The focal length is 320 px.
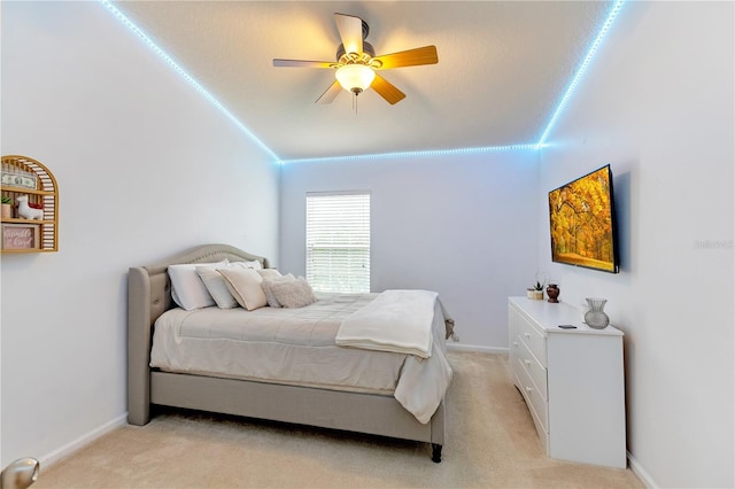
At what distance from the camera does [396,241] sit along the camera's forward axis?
4520mm

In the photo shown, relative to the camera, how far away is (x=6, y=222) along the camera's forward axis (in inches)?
60.9

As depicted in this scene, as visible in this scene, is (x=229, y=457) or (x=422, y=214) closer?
(x=229, y=457)

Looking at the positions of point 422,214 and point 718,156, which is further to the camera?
point 422,214

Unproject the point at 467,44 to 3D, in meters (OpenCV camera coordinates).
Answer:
(0.71, -1.41, 2.27)

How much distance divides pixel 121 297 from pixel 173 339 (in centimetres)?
46

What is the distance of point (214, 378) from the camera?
7.30ft

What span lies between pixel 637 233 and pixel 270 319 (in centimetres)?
232

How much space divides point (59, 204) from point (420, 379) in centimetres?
231

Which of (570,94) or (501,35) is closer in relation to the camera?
(501,35)

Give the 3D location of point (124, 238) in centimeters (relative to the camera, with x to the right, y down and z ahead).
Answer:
(-172, -4, 227)

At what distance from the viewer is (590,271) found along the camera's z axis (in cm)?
246

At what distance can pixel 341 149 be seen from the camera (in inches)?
173

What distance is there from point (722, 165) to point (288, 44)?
2460 mm

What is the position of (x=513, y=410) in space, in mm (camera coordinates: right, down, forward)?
(1158, 1312, 2539)

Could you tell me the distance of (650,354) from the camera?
1.70 meters

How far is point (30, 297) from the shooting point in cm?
172

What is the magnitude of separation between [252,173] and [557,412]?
152 inches

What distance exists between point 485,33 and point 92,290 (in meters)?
3.08

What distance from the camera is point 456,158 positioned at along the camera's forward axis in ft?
14.3

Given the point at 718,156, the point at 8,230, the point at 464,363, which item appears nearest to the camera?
the point at 718,156

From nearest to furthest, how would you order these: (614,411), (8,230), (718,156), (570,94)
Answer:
(718,156) → (8,230) → (614,411) → (570,94)

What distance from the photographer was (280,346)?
6.89ft
